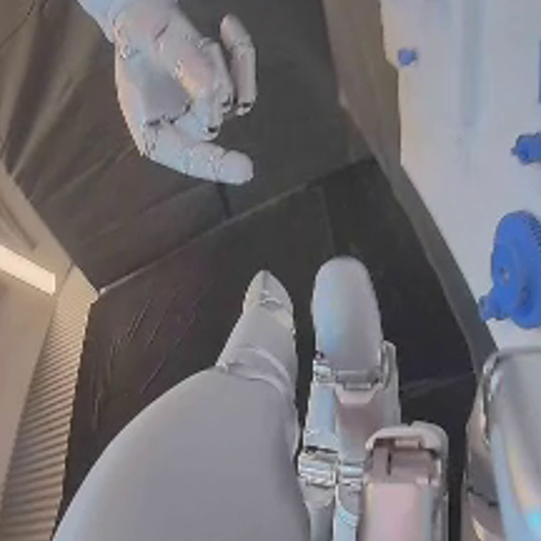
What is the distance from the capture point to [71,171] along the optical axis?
1.20 metres

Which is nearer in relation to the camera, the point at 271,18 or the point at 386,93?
the point at 386,93

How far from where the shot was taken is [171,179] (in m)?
1.27

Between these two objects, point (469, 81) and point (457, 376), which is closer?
point (469, 81)

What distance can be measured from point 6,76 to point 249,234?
3.344 feet

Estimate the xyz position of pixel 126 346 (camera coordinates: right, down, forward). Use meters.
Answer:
(-0.511, 0.197, 1.122)

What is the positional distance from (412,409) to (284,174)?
2.943ft

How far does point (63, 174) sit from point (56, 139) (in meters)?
0.12

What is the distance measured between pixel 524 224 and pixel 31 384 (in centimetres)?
194.2

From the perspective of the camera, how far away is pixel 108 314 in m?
1.28

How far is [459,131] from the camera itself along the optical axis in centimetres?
25.4

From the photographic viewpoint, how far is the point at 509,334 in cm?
22.2

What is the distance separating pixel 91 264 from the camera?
1.39 m

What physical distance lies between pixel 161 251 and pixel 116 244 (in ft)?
0.64

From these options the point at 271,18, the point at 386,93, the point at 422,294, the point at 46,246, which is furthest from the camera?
the point at 46,246

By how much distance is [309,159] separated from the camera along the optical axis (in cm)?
131.6

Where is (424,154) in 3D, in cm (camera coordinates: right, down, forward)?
(16.3, -10.8, 35.0)

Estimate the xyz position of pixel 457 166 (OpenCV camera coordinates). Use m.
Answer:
(0.160, -0.081, 0.275)

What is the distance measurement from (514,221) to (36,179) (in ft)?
4.92

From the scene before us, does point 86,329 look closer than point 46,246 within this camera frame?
Yes

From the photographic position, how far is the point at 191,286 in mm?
1171

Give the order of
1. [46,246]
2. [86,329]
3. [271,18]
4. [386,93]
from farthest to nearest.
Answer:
[46,246]
[86,329]
[271,18]
[386,93]

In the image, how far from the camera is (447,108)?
9.49 inches
